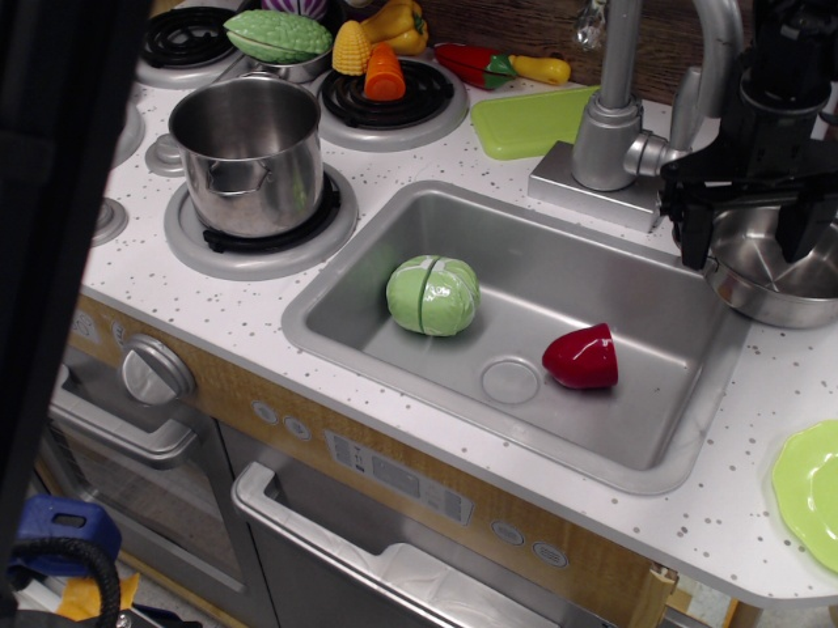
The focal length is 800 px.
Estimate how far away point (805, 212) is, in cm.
41.9
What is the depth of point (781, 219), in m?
0.453
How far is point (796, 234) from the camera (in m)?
0.433
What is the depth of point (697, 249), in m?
0.434
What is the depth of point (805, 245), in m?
0.434
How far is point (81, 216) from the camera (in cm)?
15.0
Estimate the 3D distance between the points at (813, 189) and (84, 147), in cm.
38.3
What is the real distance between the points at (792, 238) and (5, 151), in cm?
41.1
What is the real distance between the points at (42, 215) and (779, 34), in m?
0.322
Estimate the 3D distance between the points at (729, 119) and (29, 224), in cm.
36.1
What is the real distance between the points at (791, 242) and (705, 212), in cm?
6.6
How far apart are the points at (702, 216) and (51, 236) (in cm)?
34.6
